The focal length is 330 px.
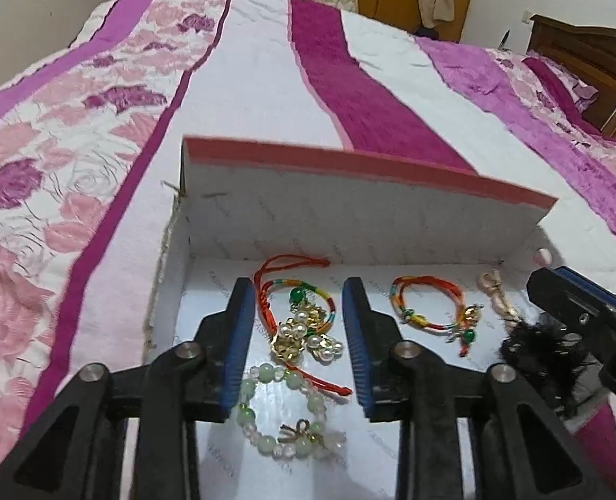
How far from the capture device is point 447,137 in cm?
44.8

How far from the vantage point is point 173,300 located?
155mm

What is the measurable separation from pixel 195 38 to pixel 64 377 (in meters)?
0.79

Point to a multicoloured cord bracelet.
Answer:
(433, 311)

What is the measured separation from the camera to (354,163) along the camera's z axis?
0.541ft

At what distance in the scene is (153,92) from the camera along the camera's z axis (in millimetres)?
364

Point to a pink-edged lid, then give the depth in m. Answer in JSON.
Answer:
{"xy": [354, 168], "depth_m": 0.167}

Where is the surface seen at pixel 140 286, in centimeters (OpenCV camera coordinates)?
(-9.8, 2.4, 17.3)

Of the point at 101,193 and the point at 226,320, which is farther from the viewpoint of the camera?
the point at 101,193

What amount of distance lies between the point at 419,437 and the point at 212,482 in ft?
0.36

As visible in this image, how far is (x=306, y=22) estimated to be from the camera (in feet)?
2.66

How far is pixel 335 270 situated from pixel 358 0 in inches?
96.58

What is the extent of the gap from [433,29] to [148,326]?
2.72 metres

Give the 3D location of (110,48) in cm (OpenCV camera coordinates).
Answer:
(-45.4, -44.6, 53.2)

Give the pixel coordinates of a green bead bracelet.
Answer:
[285,416]

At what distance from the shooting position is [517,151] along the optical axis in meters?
0.49

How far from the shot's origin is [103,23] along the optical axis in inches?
24.81

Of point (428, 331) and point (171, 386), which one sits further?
point (428, 331)

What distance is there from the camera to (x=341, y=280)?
0.21 meters
